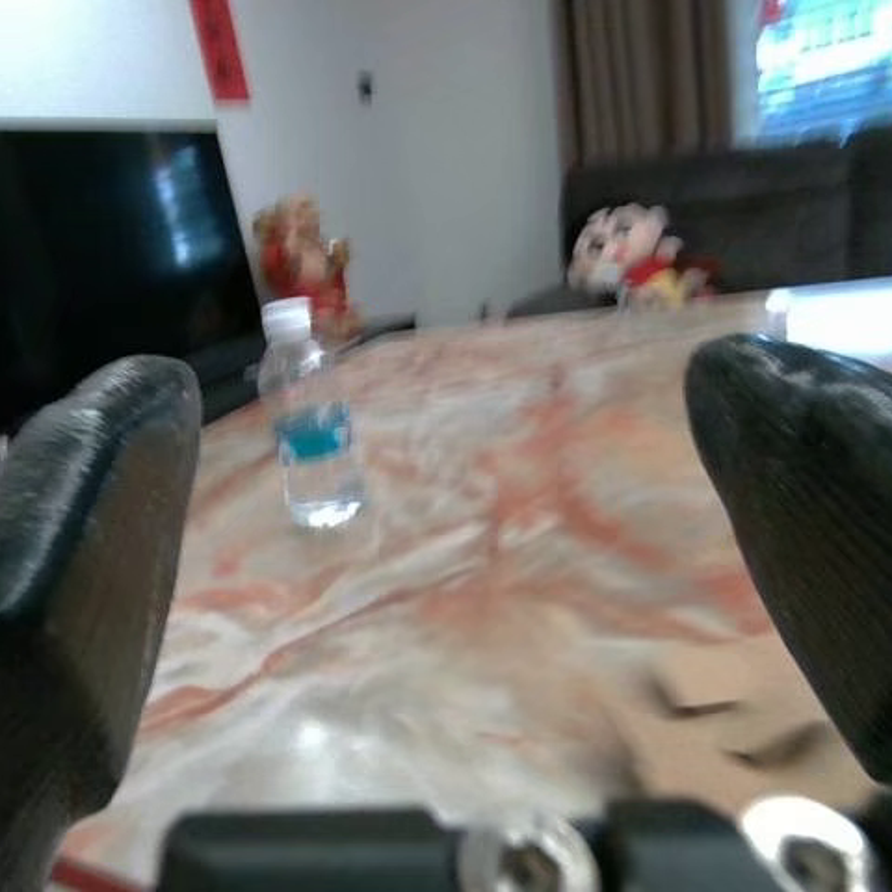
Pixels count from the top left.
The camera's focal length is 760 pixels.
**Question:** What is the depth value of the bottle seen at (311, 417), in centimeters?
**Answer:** 46.0 cm

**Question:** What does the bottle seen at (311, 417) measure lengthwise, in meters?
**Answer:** 0.144 m

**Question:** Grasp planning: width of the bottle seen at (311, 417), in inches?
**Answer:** 1.8 in

